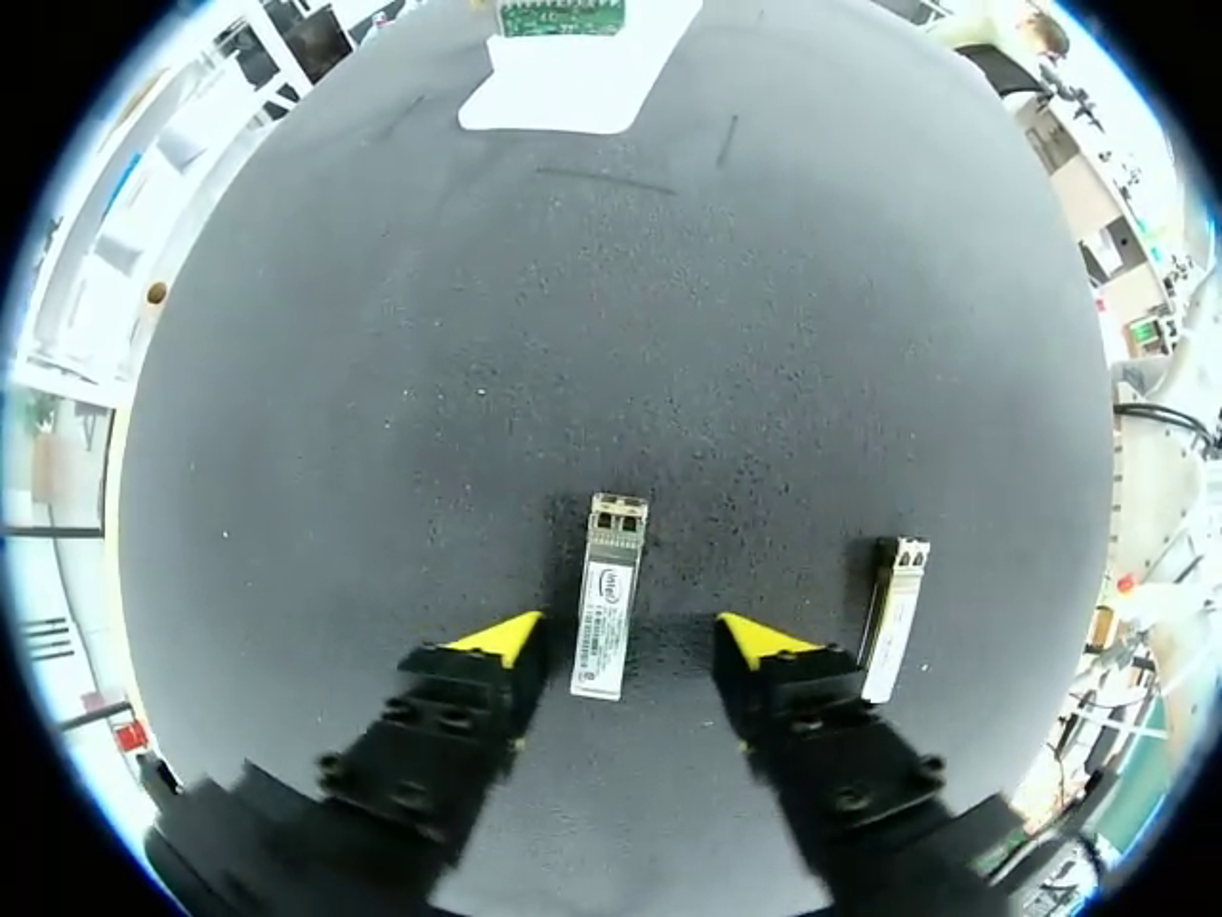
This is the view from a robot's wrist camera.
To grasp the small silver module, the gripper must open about 1.3 cm.
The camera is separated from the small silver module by 9.7 cm.
